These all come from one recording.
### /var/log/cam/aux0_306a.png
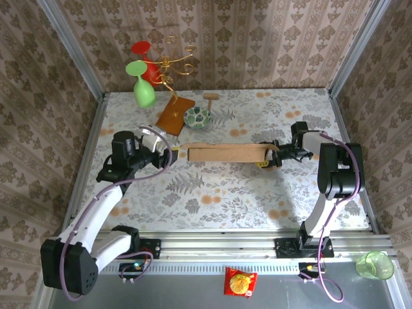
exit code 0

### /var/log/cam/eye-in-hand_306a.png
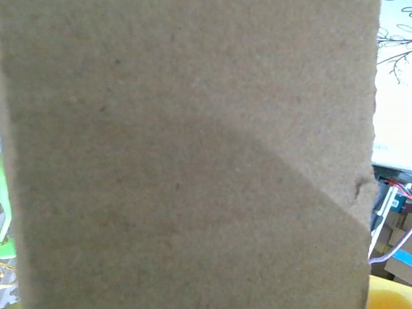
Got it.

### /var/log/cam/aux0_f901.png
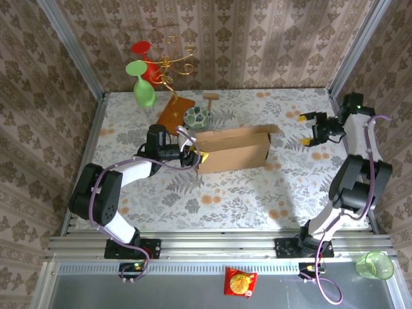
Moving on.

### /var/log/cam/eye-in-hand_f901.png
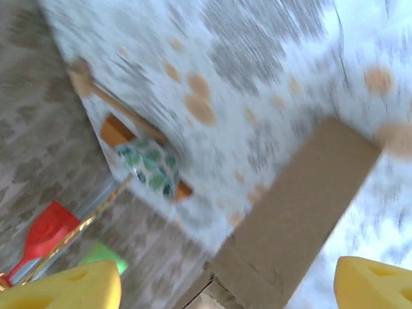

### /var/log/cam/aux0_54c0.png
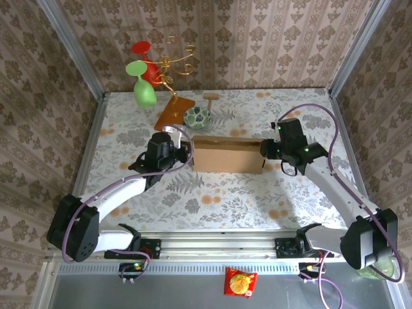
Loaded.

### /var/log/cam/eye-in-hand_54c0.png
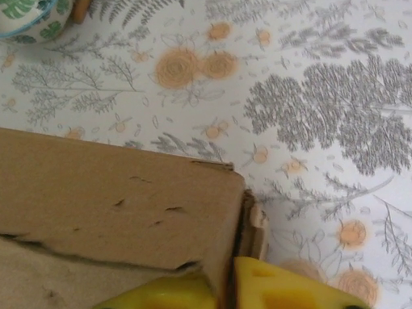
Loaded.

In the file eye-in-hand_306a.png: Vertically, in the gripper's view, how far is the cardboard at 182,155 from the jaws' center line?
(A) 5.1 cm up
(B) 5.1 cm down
(A)
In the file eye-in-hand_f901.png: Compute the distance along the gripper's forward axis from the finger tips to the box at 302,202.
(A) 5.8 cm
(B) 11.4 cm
(B)
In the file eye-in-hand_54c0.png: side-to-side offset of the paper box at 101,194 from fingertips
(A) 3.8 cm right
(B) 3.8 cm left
(B)
